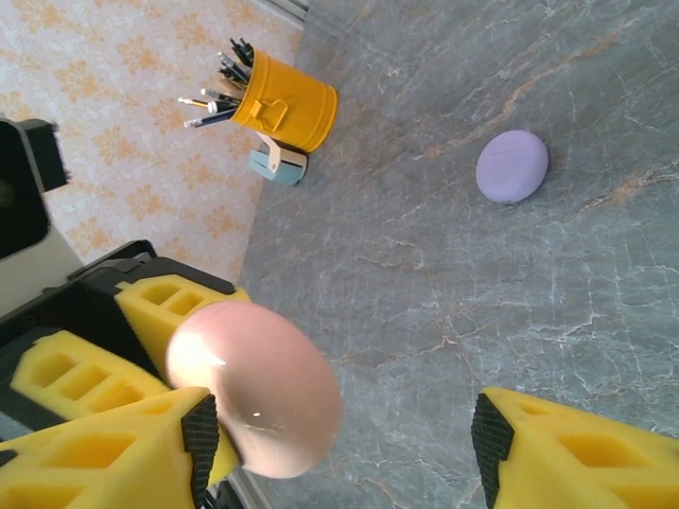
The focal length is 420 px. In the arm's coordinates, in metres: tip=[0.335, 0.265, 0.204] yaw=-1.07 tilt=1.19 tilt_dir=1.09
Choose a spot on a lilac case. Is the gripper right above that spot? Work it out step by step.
Lilac case: at (511, 165)
Going straight down, the gripper lands at: (670, 421)
Offset right in the image ≈ -0.037 m
Offset up in the image ≈ 0.155 m
Image right, in the arm's axes = (cos(yaw), sin(yaw)) = (cos(-1.07), sin(-1.07)) = (0.480, -0.877)
Image up, in the arm's axes = (-sin(yaw), cos(yaw)) = (0.877, 0.480)
Move = offset right × image right + offset up × image up = -0.037 × (0.480, -0.877) + 0.155 × (0.877, 0.480) = (0.118, 0.107) m
Goal = tip + move = (0.335, 0.265) + (0.118, 0.107) = (0.453, 0.372) m
Length of the move = √(0.118² + 0.107²) = 0.159 m
Lined up (within 0.02 m)? 0.159 ≥ 0.02, so no
